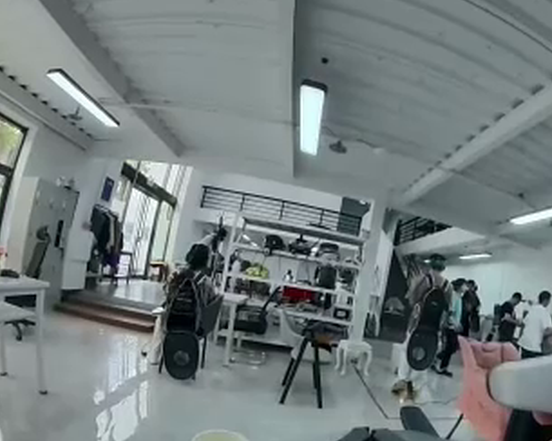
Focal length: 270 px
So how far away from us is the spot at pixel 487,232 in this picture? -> 13.5 ft
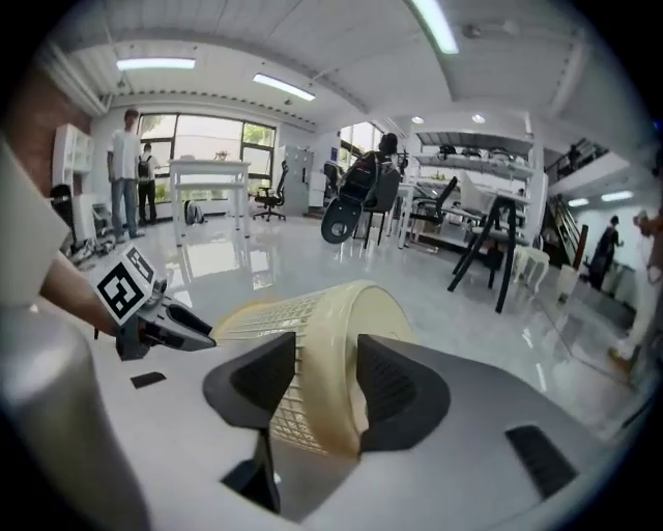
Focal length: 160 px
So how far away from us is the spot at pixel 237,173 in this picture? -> 5.0 ft
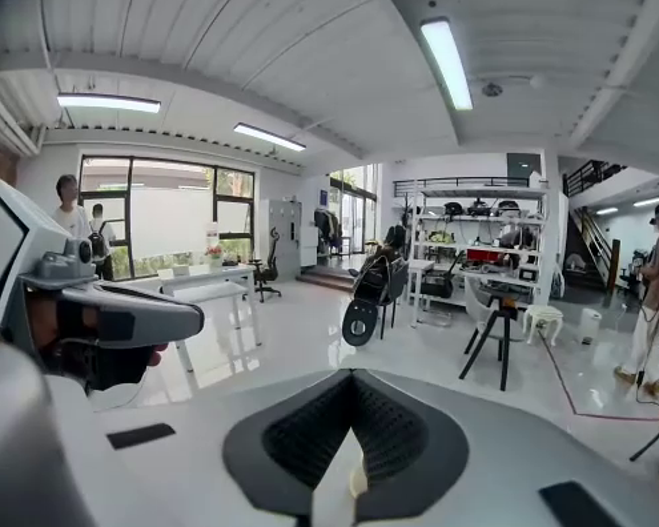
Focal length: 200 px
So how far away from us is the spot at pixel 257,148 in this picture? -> 12.8 ft
